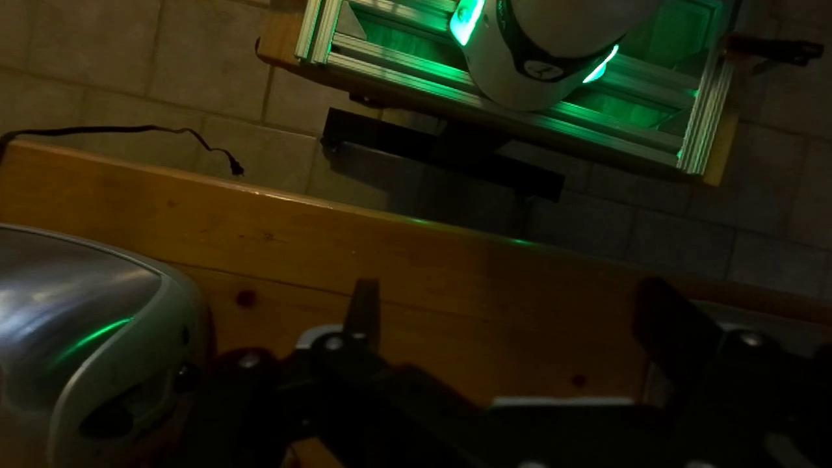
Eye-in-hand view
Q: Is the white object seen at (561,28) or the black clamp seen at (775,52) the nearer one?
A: the white object
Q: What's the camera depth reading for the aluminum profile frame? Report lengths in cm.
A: approximately 55.9cm
